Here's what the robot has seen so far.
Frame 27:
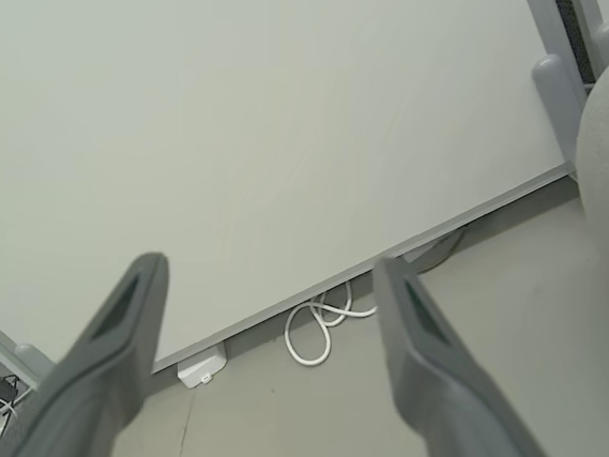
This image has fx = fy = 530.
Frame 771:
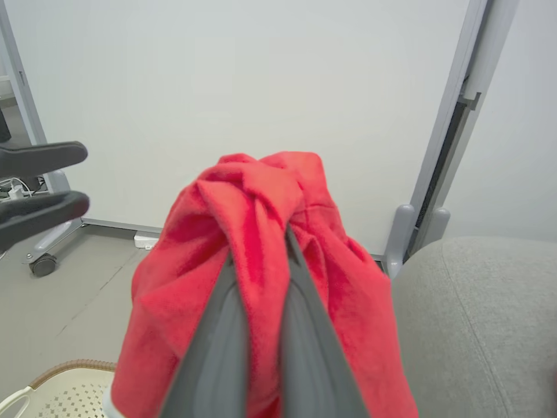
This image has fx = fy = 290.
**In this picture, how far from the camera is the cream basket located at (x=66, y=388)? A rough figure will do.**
41 centimeters

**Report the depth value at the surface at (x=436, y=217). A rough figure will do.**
69 centimeters

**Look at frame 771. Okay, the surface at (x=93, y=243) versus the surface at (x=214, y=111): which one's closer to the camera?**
the surface at (x=214, y=111)

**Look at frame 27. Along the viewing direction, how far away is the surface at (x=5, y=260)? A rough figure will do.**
82 centimeters

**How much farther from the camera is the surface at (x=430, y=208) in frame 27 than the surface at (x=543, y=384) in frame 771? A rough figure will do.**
58 centimeters

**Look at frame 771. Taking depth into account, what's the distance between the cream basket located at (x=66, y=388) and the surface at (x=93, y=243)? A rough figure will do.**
57 centimeters

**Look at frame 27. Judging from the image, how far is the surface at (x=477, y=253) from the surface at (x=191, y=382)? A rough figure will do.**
56 centimeters

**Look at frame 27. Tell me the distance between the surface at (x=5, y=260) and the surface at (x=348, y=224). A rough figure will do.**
56 centimeters

